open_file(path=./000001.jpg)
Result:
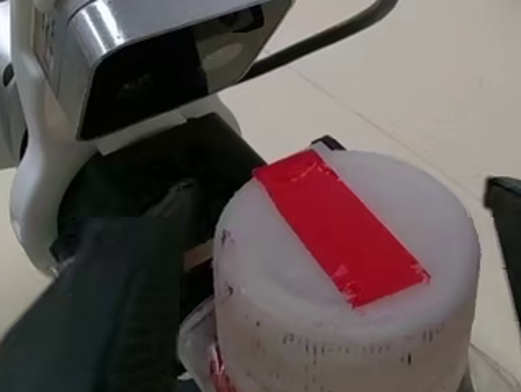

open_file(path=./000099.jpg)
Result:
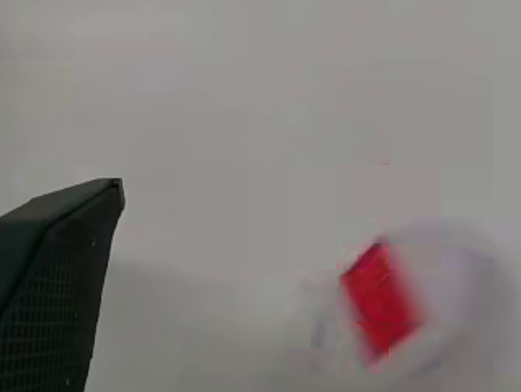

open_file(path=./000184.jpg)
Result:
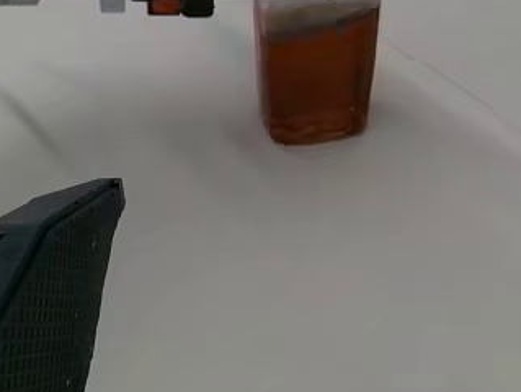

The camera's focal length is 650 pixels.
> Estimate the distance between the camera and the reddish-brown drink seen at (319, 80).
299 millimeters
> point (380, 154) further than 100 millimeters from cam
yes
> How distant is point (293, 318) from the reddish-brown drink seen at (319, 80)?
113 millimeters
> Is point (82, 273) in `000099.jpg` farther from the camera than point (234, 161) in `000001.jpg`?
no
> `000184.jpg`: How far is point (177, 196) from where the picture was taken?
297 millimeters
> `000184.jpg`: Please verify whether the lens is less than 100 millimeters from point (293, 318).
no
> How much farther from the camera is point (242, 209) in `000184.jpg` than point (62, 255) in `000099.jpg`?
212 millimeters
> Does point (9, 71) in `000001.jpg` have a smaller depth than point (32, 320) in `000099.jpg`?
no
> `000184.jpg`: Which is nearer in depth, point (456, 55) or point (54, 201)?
point (54, 201)
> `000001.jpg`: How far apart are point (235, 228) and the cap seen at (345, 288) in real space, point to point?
20 millimeters
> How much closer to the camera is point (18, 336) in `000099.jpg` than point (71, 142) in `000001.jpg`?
82 millimeters
